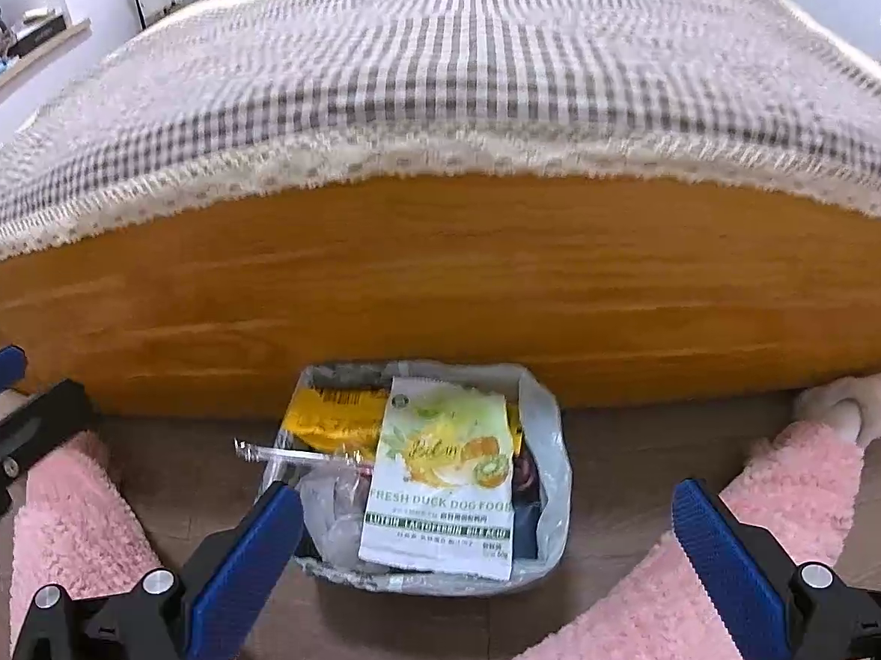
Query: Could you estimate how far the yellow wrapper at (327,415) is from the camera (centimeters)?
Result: It's roughly 41.7 cm from the lens.
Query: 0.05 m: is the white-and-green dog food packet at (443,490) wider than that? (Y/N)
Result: Y
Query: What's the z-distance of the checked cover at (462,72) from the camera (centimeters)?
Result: 25.4 cm or so.
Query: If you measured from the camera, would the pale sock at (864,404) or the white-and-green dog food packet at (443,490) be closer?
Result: The white-and-green dog food packet is in front.
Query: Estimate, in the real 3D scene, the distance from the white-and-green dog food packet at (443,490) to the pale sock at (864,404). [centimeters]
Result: Best guess: 58.4 cm.
